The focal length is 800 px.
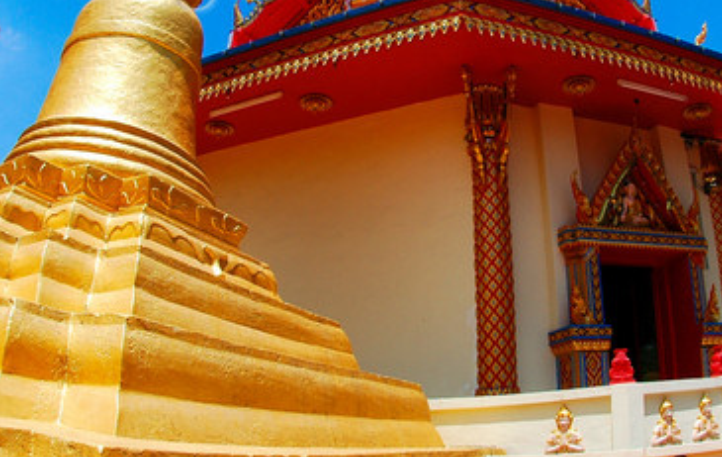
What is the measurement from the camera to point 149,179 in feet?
12.6

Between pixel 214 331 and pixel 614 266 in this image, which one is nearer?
pixel 214 331

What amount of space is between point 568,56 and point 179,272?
532 cm

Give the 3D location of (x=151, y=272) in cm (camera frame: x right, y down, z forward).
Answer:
(-83, 17, 322)

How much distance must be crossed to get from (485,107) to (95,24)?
4.21 metres

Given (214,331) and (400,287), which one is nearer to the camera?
(214,331)

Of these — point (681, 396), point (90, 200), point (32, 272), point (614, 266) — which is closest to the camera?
point (32, 272)

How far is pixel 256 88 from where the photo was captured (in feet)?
27.2

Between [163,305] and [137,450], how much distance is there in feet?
4.34

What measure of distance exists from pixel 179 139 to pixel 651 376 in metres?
6.76

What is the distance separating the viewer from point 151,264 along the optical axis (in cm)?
325

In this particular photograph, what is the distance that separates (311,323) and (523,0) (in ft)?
14.3

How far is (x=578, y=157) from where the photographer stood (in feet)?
28.3

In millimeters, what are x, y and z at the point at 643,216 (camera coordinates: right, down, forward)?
(3035, -132, 8428)

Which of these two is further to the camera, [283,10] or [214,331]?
[283,10]

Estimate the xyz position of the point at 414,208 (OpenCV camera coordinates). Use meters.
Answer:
(0.57, -0.21, 8.34)

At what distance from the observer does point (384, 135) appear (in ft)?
28.8

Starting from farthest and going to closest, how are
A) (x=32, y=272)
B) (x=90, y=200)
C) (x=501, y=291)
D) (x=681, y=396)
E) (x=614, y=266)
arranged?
(x=614, y=266) → (x=501, y=291) → (x=681, y=396) → (x=90, y=200) → (x=32, y=272)

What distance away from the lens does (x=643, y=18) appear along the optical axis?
11184 mm

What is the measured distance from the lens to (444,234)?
804 cm

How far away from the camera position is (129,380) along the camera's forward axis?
252cm

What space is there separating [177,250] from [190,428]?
4.03 feet

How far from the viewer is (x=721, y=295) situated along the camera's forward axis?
340 inches
